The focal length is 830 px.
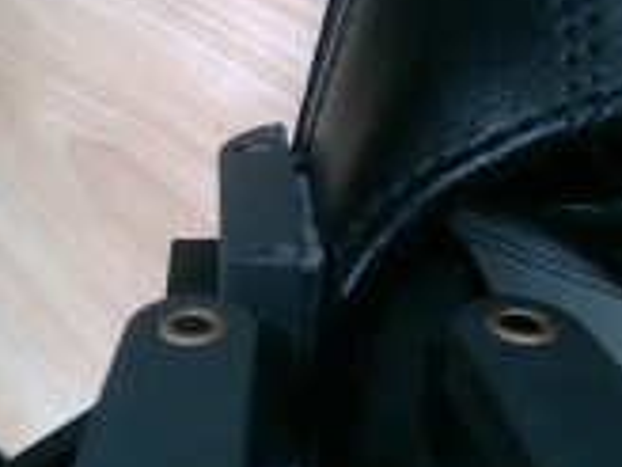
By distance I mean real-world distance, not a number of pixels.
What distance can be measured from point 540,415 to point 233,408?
0.023 metres

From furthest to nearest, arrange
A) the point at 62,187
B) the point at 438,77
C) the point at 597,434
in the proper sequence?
1. the point at 62,187
2. the point at 438,77
3. the point at 597,434

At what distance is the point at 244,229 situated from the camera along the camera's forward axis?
0.087 meters

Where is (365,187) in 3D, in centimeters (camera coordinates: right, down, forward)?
(0.5, -0.5, 8.5)

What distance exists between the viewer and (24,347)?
0.285 meters

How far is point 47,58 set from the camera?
0.965 feet

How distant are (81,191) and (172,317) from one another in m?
0.215

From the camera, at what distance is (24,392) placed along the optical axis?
0.282m

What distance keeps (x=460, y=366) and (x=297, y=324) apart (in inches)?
0.74

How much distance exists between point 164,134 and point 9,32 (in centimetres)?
9.6

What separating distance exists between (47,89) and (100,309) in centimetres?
8.5

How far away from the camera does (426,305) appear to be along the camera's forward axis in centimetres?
8.6

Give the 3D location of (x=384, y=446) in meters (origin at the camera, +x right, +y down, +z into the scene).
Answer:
(0.007, 0.021, 0.084)

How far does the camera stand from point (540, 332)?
76mm

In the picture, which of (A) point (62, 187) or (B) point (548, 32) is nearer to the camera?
(B) point (548, 32)

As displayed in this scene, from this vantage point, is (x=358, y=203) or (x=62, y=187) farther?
(x=62, y=187)

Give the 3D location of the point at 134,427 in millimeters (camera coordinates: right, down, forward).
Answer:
(-13, 14, 62)

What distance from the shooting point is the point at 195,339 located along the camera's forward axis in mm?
73

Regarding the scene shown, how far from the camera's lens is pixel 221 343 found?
7.2 cm

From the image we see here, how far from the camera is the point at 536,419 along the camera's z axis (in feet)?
0.209

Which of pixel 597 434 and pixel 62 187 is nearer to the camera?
pixel 597 434

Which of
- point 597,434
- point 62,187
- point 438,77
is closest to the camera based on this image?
point 597,434

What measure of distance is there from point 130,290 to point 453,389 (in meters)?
0.201
